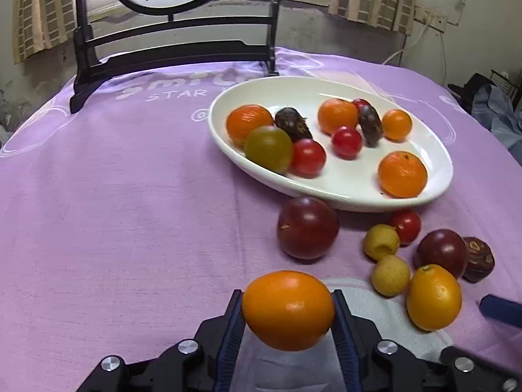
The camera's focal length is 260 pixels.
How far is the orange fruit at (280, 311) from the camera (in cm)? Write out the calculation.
True size ≈ 3.7 cm
Edges: (242, 311), (333, 311)
Size in pixels = 333 − 242 = 91 px
Depth = focal length × true size ÷ size in pixels = 260 × 3.7 ÷ 91 = 10.6 cm
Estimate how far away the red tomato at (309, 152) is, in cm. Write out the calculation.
True size ≈ 3.1 cm
Edges: (306, 176), (311, 139)
Size in pixels = √((311 − 306)² + (176 − 139)²) = 37 px
Depth = focal length × true size ÷ size in pixels = 260 × 3.1 ÷ 37 = 21.8 cm
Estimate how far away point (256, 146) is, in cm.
18.7
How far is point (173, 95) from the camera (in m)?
0.303
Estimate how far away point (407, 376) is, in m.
0.063
